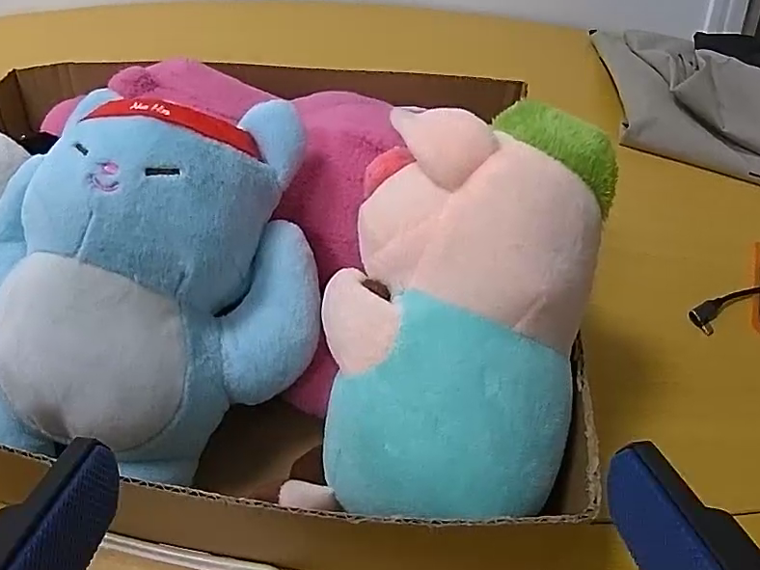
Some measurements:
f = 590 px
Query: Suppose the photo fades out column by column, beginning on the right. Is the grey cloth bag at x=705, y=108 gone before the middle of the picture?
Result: yes
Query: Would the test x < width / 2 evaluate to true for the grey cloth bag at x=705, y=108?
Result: no
